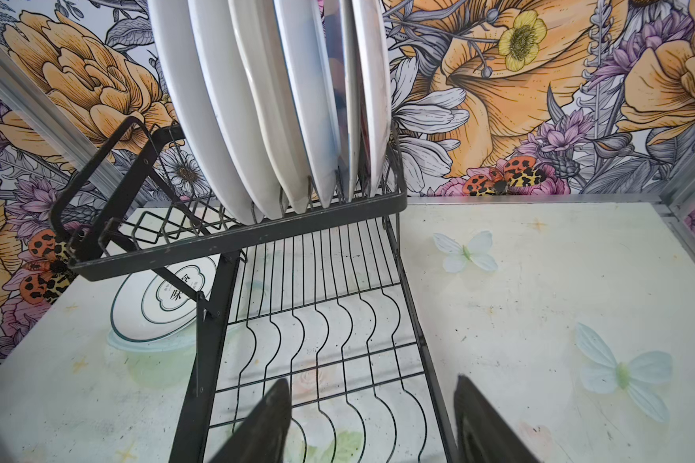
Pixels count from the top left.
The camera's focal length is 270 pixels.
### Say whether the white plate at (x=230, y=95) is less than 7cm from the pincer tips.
no

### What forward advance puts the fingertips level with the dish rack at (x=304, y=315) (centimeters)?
25.9cm

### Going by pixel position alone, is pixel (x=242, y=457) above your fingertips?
no

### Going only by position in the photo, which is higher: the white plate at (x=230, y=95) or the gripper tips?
the white plate at (x=230, y=95)

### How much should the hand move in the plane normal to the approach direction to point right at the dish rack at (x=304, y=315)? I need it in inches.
left by 3.9in, down by 7.7in

